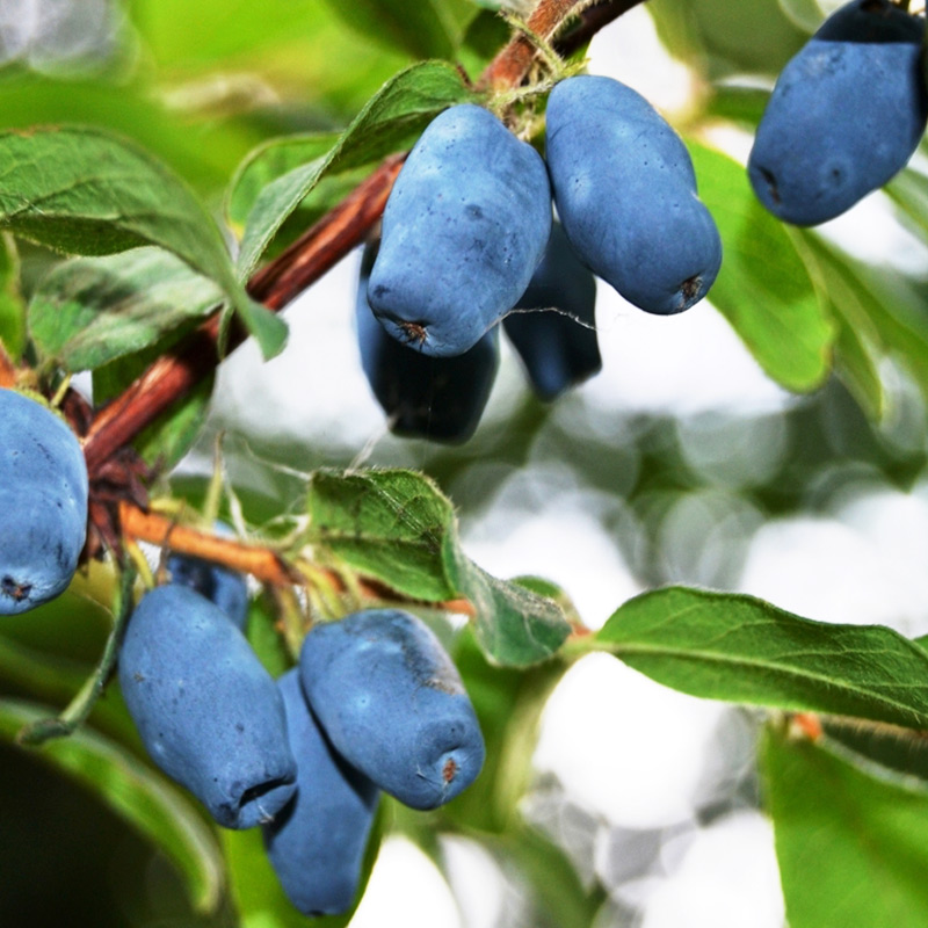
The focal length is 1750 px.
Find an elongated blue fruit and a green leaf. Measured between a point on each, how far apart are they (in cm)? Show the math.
Elongated blue fruit: pixel (461, 233), depth ≈ 11.6 cm
Green leaf: pixel (426, 556), depth ≈ 13.5 cm
Difference across the image ≈ 2.2 cm
Depth difference = 13.5 − 11.6 = 1.9 cm
Distance = √(difference across the image² + depth difference²) = √(2.2² + 1.9²) = 2.9 cm
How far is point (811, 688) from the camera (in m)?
0.141
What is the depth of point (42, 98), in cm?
18.5
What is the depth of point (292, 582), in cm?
14.8
